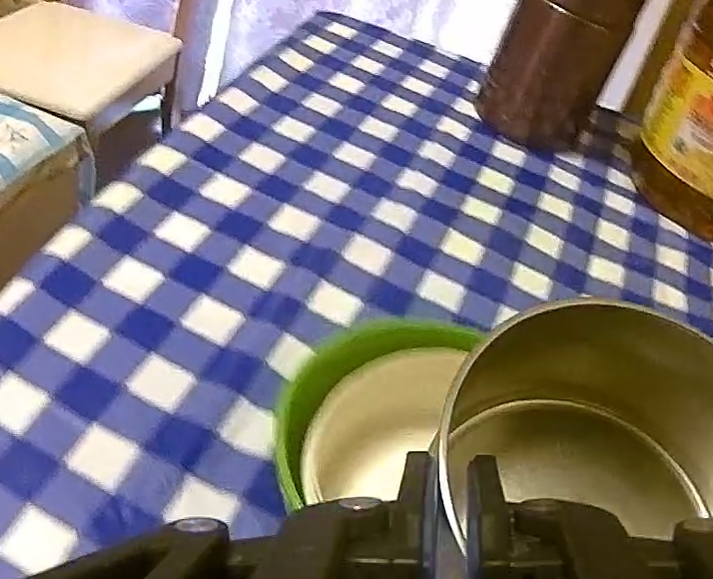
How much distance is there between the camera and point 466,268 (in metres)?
0.52

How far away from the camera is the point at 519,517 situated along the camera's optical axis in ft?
0.37

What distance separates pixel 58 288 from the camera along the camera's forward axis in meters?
0.40

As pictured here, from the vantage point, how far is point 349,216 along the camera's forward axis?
0.53m

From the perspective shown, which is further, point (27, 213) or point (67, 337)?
point (27, 213)

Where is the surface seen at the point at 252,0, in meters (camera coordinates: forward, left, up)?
(1.696, 0.266, 0.693)

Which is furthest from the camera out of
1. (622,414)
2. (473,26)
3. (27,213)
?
(473,26)

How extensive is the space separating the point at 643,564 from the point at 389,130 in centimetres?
57.8

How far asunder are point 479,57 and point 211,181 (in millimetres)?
1271

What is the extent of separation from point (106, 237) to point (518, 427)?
32.1cm

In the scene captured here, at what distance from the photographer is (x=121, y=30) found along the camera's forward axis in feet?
4.62

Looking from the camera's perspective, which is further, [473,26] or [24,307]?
[473,26]

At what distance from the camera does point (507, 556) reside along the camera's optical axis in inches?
4.02

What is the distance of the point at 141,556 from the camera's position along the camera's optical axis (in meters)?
0.09

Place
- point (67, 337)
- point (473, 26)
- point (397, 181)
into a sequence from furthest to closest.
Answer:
point (473, 26) → point (397, 181) → point (67, 337)

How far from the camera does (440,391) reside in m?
0.34

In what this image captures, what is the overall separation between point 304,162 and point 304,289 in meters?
0.14

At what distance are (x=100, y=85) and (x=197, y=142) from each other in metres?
0.80

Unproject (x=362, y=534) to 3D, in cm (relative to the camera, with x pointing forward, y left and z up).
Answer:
(10.4, 0.0, -3.5)

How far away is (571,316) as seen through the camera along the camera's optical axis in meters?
0.20

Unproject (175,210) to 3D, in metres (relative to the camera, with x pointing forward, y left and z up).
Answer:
(0.482, 0.121, 0.052)

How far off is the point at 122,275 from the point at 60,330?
0.192 feet

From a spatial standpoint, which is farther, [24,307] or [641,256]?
[641,256]
